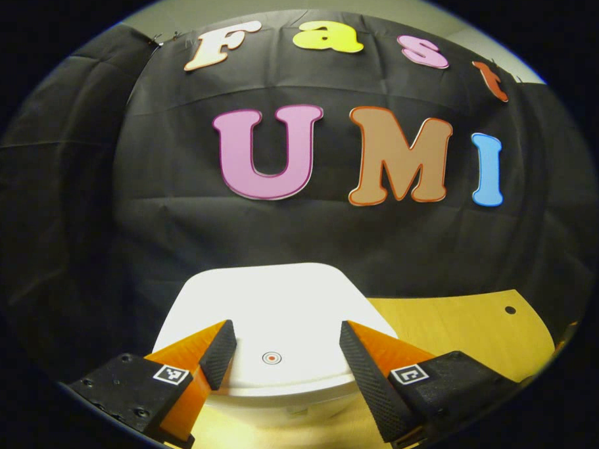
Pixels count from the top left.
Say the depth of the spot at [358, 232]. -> ~58.6 cm.
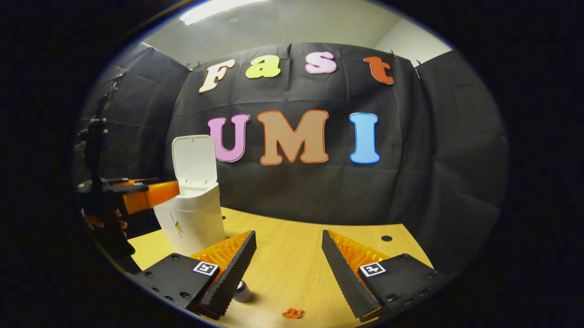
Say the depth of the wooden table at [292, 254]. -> ~50.5 cm.
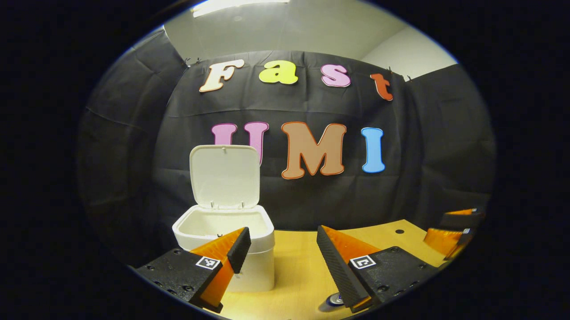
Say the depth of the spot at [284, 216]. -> ~69.3 cm.
